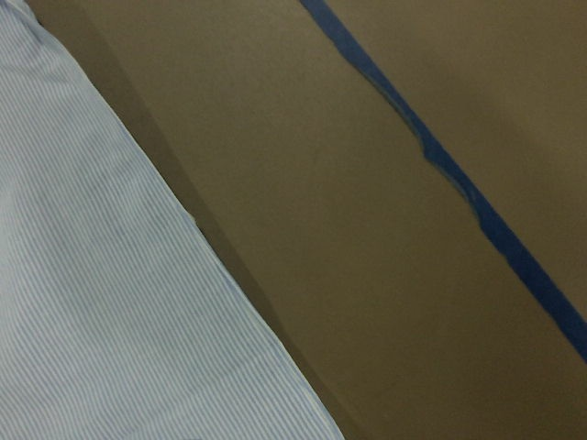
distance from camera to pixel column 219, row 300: 0.213 m
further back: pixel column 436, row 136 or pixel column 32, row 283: Pixel column 32, row 283
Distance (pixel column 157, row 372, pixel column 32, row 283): 0.088 m
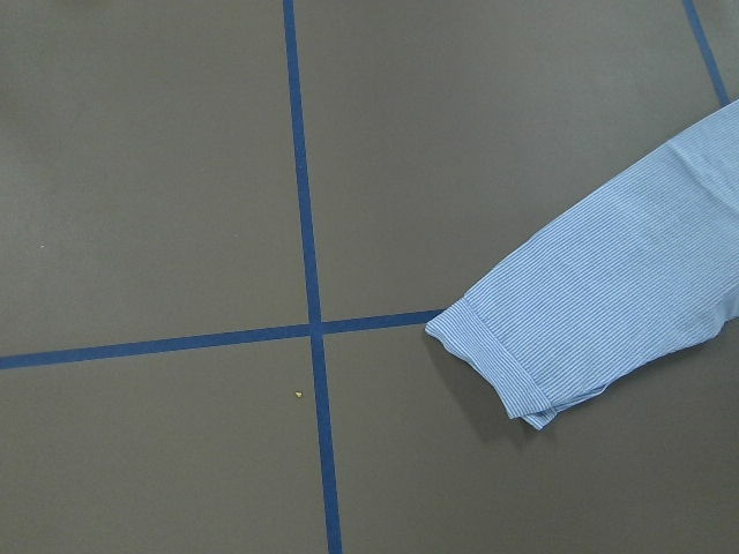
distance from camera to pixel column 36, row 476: 0.395 m
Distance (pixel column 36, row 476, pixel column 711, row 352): 0.532 m
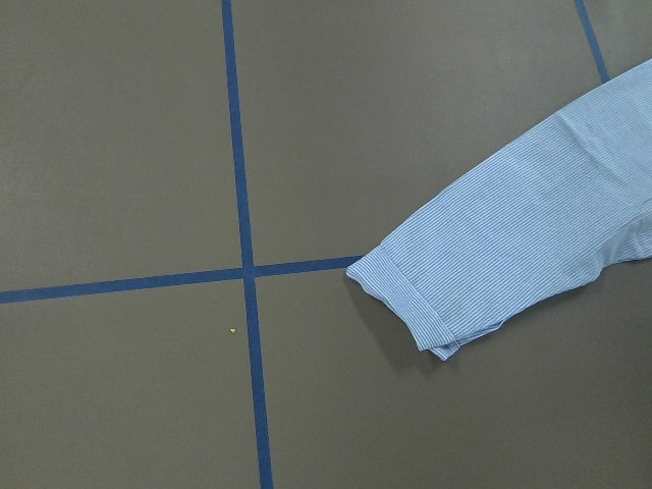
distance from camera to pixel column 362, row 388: 0.406 m
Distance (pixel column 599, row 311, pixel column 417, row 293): 0.176 m
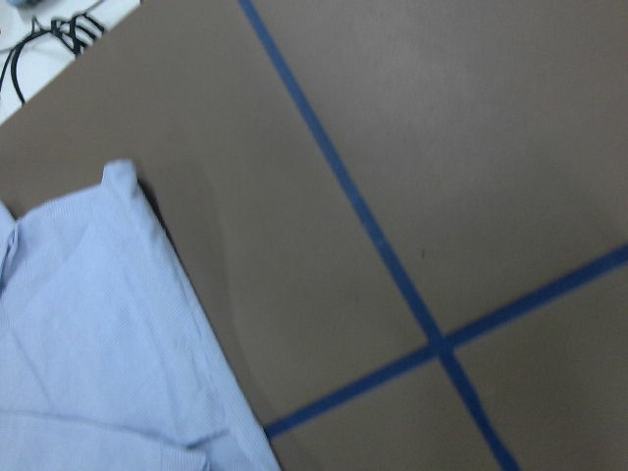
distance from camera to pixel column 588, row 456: 0.250 m
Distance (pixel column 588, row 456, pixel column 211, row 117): 0.349 m
